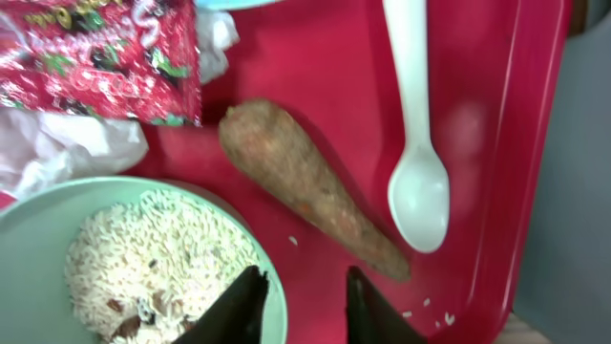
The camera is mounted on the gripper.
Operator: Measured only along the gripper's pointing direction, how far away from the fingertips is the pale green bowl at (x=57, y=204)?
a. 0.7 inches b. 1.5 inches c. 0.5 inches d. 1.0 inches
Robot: b. 1.5 inches
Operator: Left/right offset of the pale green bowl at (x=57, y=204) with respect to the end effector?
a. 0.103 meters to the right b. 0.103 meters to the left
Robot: b. 0.103 meters to the left
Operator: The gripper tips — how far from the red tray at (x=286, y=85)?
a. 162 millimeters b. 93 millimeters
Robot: b. 93 millimeters
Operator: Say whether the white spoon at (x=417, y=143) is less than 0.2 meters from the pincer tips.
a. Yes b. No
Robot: a. Yes
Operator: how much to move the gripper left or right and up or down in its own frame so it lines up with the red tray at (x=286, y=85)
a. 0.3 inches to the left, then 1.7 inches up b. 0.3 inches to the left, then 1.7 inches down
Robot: a. 0.3 inches to the left, then 1.7 inches up
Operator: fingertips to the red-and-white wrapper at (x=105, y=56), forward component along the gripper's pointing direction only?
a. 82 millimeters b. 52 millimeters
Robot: b. 52 millimeters
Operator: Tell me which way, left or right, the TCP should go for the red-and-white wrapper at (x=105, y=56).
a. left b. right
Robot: a. left
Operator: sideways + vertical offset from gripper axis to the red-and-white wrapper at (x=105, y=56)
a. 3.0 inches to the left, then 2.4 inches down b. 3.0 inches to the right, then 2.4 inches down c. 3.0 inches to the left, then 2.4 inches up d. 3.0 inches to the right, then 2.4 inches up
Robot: c. 3.0 inches to the left, then 2.4 inches up
